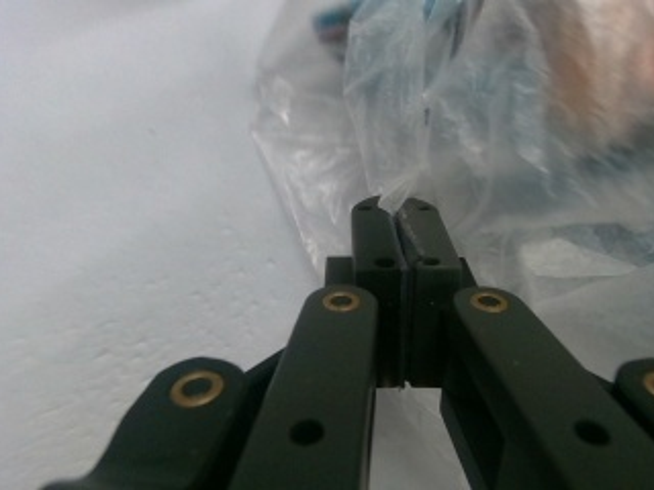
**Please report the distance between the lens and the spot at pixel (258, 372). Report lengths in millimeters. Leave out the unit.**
70

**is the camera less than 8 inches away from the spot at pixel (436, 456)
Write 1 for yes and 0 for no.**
1

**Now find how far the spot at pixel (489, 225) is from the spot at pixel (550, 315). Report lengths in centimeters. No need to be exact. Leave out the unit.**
3

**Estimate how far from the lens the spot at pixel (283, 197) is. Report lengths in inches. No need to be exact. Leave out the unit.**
5

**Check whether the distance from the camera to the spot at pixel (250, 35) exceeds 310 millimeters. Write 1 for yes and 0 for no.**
0

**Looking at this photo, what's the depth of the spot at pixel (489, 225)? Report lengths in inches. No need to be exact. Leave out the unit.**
5

